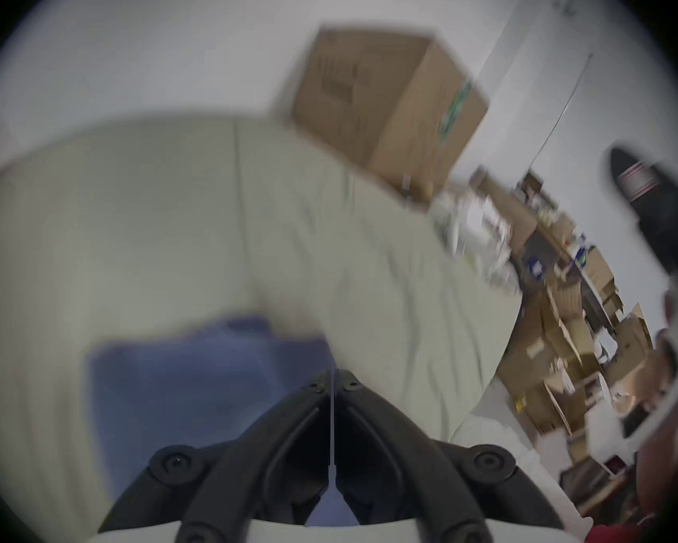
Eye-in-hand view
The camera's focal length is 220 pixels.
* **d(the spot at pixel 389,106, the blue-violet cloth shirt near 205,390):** 74 centimeters
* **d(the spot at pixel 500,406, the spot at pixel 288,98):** 178 centimeters
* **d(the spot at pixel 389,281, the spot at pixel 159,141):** 66 centimeters
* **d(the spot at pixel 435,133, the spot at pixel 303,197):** 59 centimeters
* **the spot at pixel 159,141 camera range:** 40 centimeters
